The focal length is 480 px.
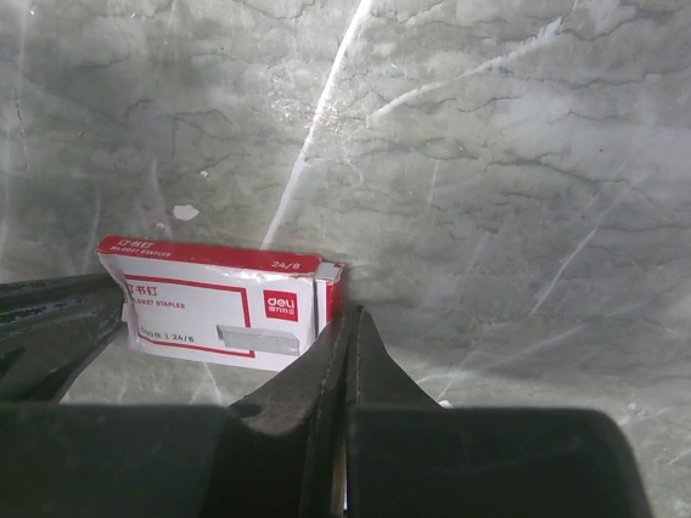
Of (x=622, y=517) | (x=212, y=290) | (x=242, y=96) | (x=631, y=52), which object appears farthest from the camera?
(x=212, y=290)

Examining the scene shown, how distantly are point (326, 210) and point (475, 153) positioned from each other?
43 mm

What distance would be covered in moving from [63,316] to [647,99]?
0.523 feet

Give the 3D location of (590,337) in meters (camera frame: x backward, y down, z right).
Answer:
(-0.134, 0.023, 0.071)

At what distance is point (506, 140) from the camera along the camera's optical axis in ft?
0.368

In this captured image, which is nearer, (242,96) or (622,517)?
(622,517)

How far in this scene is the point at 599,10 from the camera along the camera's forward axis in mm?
95

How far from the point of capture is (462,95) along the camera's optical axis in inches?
4.31

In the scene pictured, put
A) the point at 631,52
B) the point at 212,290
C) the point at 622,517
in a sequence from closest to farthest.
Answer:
the point at 622,517
the point at 631,52
the point at 212,290

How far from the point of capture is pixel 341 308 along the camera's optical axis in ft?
0.479

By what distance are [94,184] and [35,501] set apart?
0.441 feet

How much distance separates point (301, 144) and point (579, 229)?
0.075 metres

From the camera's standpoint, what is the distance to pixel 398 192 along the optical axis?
0.412ft

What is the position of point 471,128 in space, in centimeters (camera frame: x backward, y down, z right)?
(-11.3, -3.1, 3.0)

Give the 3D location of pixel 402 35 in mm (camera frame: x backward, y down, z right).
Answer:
(-106, -50, 13)

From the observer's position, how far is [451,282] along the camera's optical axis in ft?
0.445

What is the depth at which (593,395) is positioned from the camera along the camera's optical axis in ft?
0.474

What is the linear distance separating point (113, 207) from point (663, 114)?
150 millimetres

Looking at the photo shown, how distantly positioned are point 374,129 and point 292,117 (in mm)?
21

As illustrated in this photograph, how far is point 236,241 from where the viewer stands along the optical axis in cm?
14.6

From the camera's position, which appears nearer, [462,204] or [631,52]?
[631,52]

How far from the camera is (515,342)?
14.1 cm
